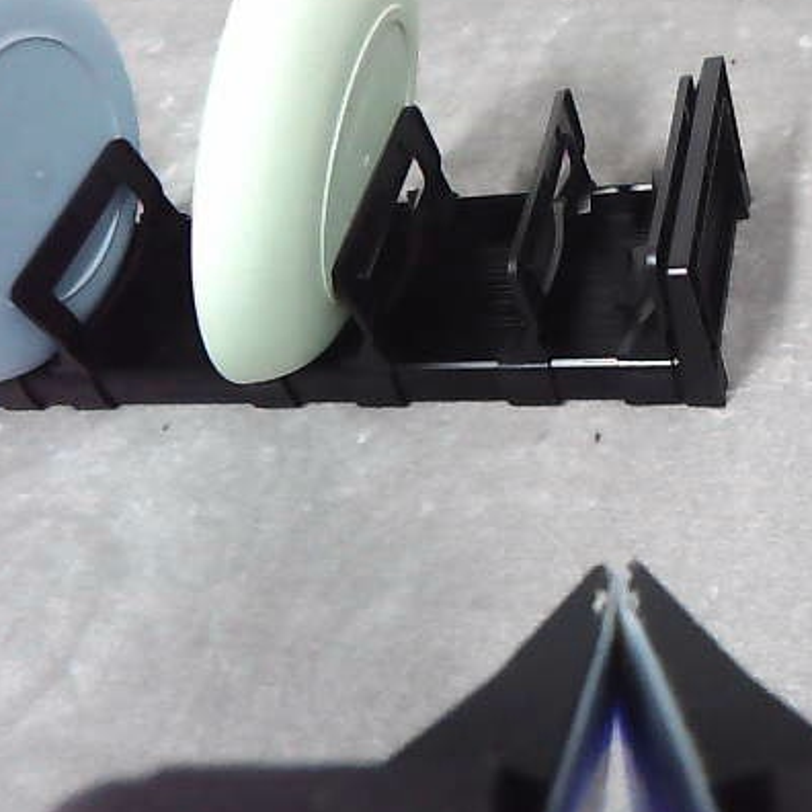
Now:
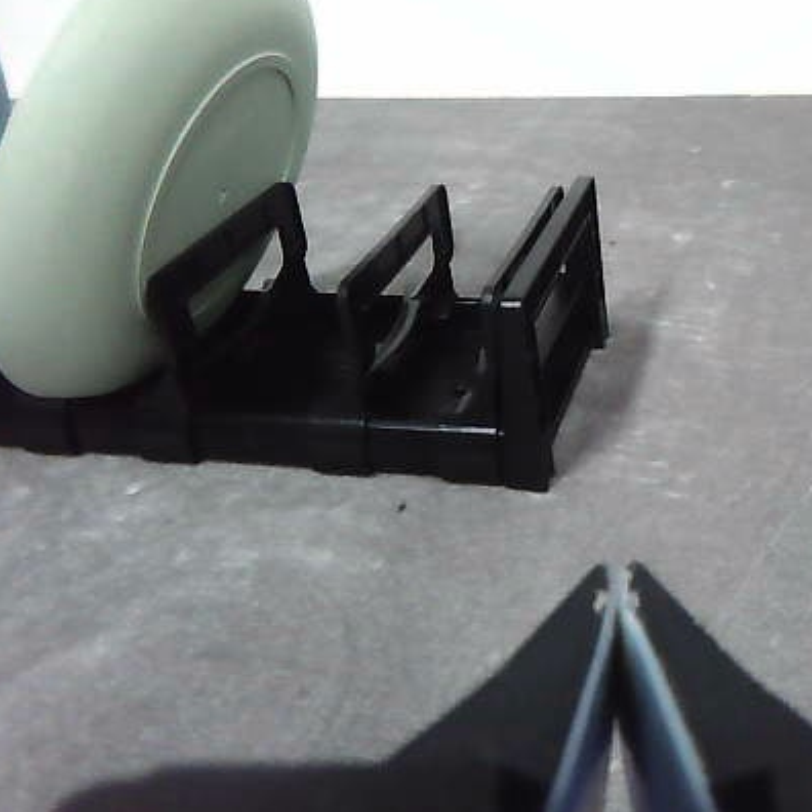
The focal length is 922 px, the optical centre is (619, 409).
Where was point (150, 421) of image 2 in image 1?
[358, 379]
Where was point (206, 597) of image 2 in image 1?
[459, 548]
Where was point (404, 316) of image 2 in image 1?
[553, 234]
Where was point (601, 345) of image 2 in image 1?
[746, 214]
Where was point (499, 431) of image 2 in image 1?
[674, 361]
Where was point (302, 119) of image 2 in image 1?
[412, 45]
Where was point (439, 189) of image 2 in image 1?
[564, 94]
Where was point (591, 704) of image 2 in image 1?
on the gripper
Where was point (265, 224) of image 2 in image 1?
[404, 160]
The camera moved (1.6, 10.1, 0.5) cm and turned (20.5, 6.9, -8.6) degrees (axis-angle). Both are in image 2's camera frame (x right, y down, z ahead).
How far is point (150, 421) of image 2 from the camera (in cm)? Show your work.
Same point in image 1: (358, 379)
Lens distortion: small
Without the rotation = (358, 379) rotated by (-20.5, -6.9, 8.6) degrees = (199, 672)
Parallax in y = 672 − 421 = 251 px
Pixels from centre = 672 − 409 = 263 px
Depth = (focal length × move down − pixels from centre × move ahead) ÷ parallax = (922 × 10.1 − 263 × 0.5) ÷ 251 = (9312.2 − 131.5) ÷ 251 = 9180.7 ÷ 251 = 36.6 cm
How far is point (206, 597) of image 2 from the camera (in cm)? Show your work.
Same point in image 1: (459, 548)
Lens distortion: small
Without the rotation = (459, 548) rotated by (-20.5, -6.9, 8.6) degrees = (262, 891)
Parallax in y = 891 − 597 = 294 px
Pixels from centre = 891 − 409 = 482 px
Depth = (focal length × move down − pixels from centre × move ahead) ÷ parallax = (922 × 10.1 − 482 × 0.5) ÷ 294 = (9312.2 − 241) ÷ 294 = 9071.2 ÷ 294 = 30.9 cm
